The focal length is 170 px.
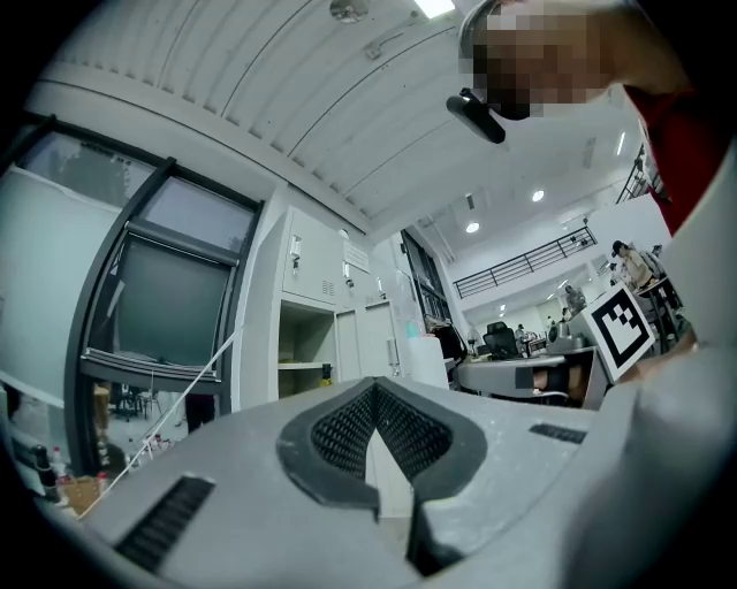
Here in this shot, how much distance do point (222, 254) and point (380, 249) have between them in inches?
77.83

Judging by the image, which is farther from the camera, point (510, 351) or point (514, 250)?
point (514, 250)

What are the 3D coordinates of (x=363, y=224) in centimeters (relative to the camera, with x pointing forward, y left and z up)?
(212.8, 8.0, 85.5)

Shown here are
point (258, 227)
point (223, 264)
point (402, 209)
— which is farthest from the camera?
point (402, 209)

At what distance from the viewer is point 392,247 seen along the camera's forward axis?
9.410 feet

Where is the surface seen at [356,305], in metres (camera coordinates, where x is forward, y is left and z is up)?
(0.876, 0.067, -0.069)

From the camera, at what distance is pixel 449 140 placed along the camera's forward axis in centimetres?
132.9

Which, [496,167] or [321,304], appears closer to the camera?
[321,304]

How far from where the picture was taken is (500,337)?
2.400 m

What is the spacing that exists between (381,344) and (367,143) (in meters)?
1.769

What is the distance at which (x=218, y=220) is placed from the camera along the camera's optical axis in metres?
1.129

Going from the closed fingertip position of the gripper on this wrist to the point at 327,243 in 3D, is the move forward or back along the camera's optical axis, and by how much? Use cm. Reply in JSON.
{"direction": "forward", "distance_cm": 75.9}

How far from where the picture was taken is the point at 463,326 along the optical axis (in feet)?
18.741

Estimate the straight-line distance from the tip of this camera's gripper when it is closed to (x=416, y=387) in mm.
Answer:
26

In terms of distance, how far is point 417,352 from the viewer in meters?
1.132

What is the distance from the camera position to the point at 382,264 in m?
1.297

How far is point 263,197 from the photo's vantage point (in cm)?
136.8

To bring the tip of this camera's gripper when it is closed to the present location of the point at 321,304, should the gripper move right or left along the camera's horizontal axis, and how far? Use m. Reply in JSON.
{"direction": "left", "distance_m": 0.206}

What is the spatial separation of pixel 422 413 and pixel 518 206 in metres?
6.801

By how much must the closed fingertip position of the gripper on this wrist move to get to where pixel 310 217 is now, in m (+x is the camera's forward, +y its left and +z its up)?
(0.717, 0.311, 0.433)

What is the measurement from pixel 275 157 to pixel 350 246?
49.29 inches

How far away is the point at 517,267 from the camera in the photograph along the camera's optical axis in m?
5.313

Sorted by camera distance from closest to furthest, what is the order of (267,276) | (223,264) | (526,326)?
(267,276)
(223,264)
(526,326)

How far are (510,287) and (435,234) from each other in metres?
3.462

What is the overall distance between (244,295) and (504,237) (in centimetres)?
768.3

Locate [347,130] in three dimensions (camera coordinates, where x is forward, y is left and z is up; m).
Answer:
(1.217, 0.200, 1.448)

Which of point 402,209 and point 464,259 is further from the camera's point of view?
point 464,259
